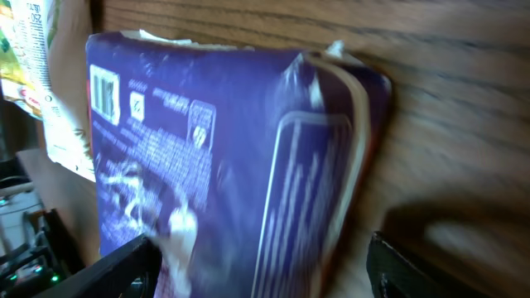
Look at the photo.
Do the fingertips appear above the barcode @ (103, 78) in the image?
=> no
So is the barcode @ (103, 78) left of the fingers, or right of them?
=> left
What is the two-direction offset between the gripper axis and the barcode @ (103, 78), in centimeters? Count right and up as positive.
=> [-6.4, 5.2]
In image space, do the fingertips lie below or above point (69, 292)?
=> above
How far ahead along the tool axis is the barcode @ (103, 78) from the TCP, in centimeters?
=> 3.7
